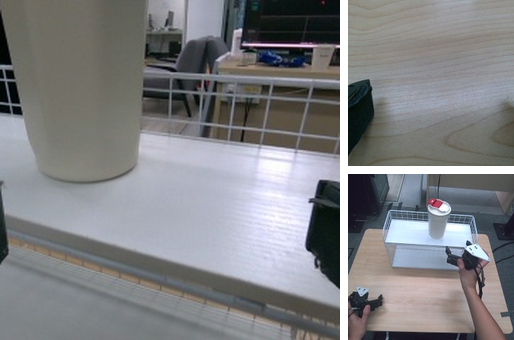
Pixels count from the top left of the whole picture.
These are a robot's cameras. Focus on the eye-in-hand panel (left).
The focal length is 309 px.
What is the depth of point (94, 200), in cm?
17.0
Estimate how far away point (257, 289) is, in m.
0.115
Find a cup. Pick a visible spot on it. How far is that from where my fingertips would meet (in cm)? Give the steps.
Where the fingertips would meet: pixel (154, 187), depth ≈ 11.2 cm
Cup: pixel (78, 85), depth ≈ 16.0 cm
Ahead = object depth - fingertip depth = 16.0 - 11.2 = 4.8 cm
Right of the fingertips ≈ -3.5 cm
Down from the fingertips ≈ -5.0 cm
Straight-line distance = √(ahead² + right² + down²) = √(4.8² + (-3.5)² + (-5.0)²) = 7.8 cm
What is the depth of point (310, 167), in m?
0.207
